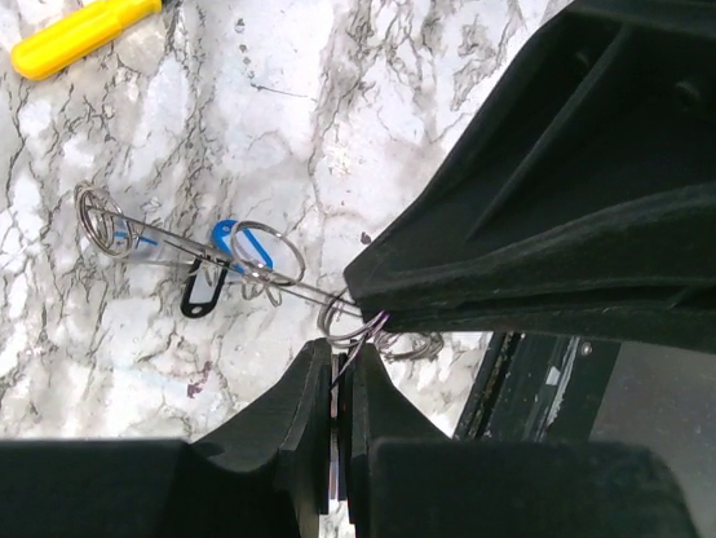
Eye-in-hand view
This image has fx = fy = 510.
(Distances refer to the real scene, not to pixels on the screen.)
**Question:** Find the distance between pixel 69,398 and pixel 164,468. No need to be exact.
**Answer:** approximately 30 cm

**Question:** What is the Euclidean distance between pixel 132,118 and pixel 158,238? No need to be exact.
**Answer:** approximately 7 cm

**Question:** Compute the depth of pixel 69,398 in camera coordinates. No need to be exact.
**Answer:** approximately 29 cm

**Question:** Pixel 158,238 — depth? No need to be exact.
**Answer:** approximately 30 cm

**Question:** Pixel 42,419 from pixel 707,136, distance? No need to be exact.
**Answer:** approximately 33 cm

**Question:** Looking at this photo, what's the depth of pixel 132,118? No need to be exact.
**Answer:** approximately 29 cm

